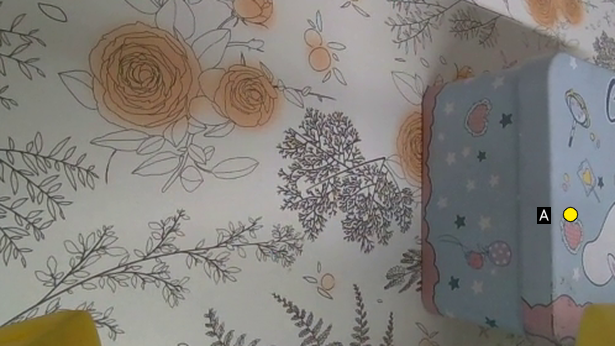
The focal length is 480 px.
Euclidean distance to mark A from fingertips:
149 mm
